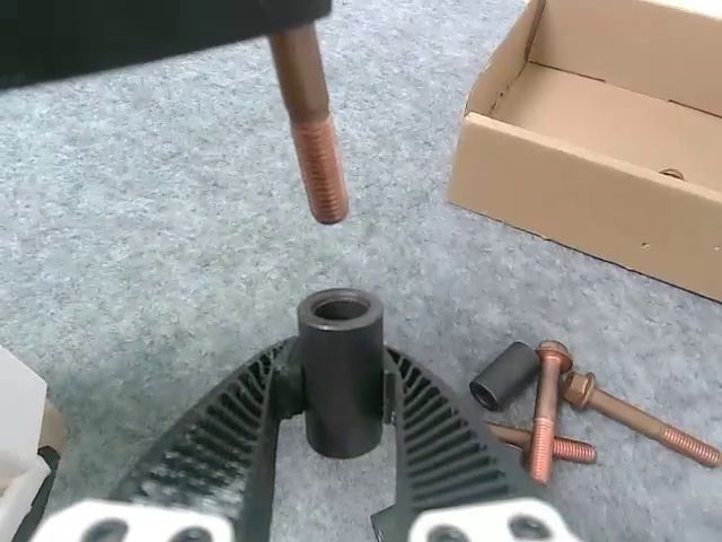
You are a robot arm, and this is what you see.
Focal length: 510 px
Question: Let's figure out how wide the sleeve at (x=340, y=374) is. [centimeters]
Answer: 1.8 cm.

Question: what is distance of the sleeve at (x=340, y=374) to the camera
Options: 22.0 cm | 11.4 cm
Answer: 11.4 cm

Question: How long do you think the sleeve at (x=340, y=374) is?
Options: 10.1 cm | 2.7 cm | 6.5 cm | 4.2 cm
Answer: 4.2 cm

